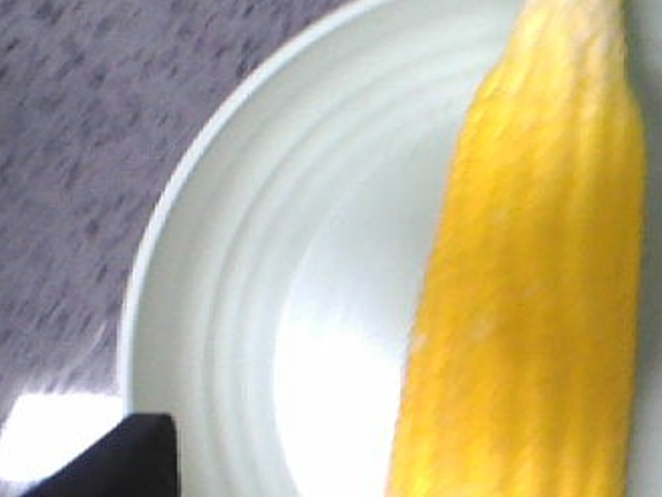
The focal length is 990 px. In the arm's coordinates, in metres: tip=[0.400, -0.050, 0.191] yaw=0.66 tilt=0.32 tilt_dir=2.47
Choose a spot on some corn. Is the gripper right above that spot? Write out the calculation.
Corn: at (508, 467)
Where the gripper would land: (495, 368)
Offset right in the image ≈ 0.002 m
Offset up in the image ≈ -0.020 m
Image right, in the arm's axes = (cos(yaw), sin(yaw)) = (cos(0.66), sin(0.66)) = (0.790, 0.613)
Image up, in the arm's axes = (-sin(yaw), cos(yaw)) = (-0.613, 0.790)
Move = offset right × image right + offset up × image up = 0.002 × (0.790, 0.613) + (-0.020) × (-0.613, 0.790) = (0.014, -0.015) m
New position = tip + move = (0.400, -0.050) + (0.014, -0.015) = (0.414, -0.065) m
Distance to move = √(0.014² + (-0.015)²) = 0.021 m
Lined up (within 0.02 m)? 0.021 ≥ 0.02, so no
